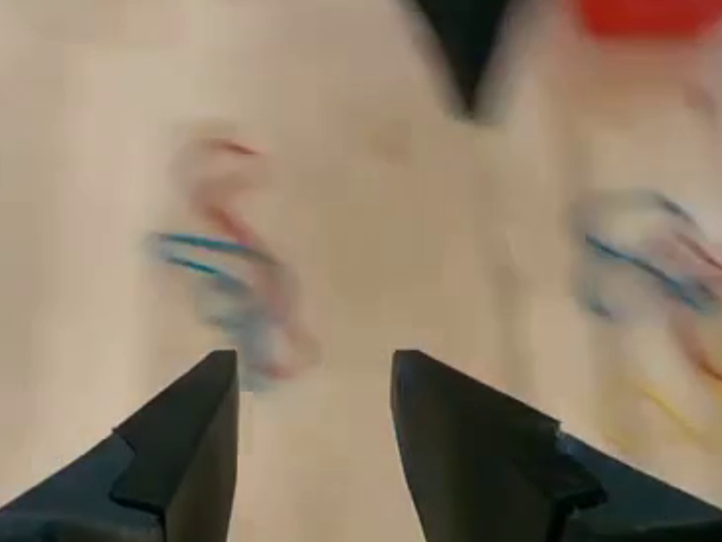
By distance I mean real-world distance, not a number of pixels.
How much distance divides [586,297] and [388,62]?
0.180 metres

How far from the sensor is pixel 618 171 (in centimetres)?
40.3

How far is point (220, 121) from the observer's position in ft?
1.196

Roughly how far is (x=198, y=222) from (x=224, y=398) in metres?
0.267

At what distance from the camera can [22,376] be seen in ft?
0.952

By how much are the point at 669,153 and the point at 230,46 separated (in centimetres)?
27.2

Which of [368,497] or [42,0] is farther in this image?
[42,0]

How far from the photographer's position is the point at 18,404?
0.936 ft

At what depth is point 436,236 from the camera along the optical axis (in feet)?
1.193

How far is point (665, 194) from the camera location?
15.87 inches

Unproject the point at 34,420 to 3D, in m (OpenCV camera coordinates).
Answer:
(-0.155, 0.071, 0.284)

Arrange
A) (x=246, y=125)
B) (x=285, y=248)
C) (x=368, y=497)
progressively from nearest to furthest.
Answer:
(x=368, y=497) → (x=285, y=248) → (x=246, y=125)

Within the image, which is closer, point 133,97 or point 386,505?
point 386,505

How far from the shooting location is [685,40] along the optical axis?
452mm

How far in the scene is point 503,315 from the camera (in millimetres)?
354

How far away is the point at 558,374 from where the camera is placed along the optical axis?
34.7 cm

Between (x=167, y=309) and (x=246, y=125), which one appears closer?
(x=167, y=309)

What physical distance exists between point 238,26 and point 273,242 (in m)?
0.148

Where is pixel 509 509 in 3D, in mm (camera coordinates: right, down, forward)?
(15, 25, 71)

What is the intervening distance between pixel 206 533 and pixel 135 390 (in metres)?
0.243

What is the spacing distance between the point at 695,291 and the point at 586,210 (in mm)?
71

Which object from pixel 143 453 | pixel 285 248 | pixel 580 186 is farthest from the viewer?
pixel 580 186

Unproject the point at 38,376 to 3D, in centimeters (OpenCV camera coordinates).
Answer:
(-15.7, 5.2, 29.2)
